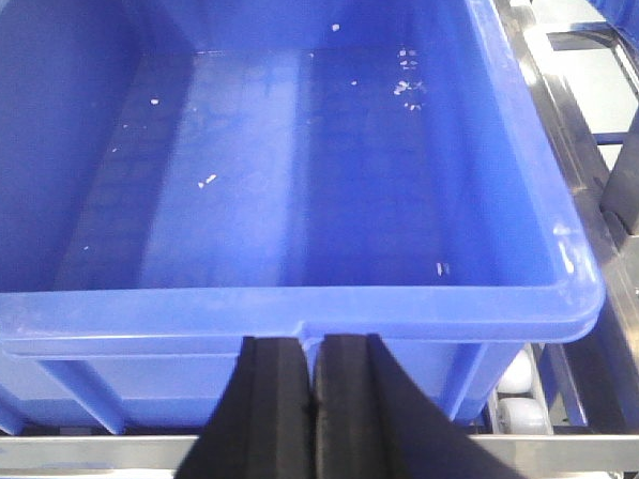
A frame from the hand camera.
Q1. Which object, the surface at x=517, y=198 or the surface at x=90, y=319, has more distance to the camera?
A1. The surface at x=517, y=198.

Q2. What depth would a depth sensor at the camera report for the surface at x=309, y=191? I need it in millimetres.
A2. 474 millimetres.

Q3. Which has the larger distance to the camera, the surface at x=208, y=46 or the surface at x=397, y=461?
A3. The surface at x=208, y=46.

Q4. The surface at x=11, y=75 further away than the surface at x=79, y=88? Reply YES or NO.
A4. NO.

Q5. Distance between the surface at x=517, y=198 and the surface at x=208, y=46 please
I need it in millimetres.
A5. 467 millimetres.

